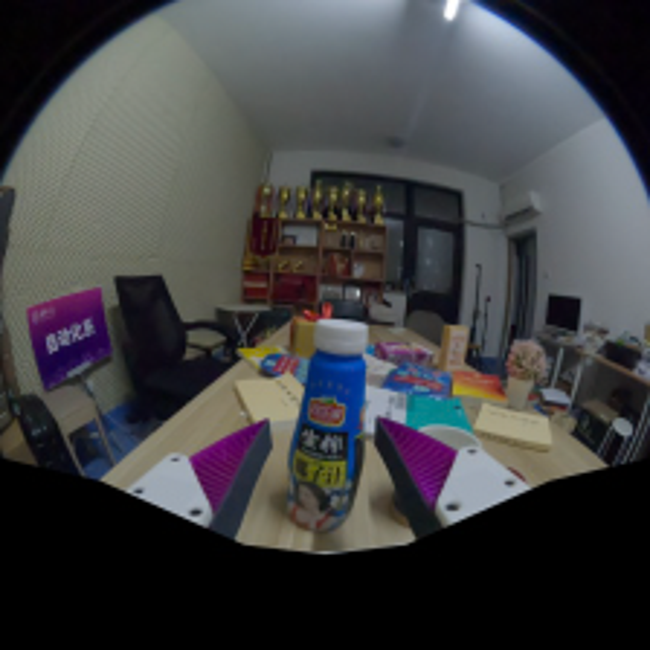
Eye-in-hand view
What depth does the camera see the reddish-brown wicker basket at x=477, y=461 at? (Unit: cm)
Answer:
This photo doesn't show any reddish-brown wicker basket.
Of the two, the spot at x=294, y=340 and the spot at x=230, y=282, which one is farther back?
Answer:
The spot at x=230, y=282.
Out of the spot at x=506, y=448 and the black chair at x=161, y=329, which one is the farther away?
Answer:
The black chair at x=161, y=329.
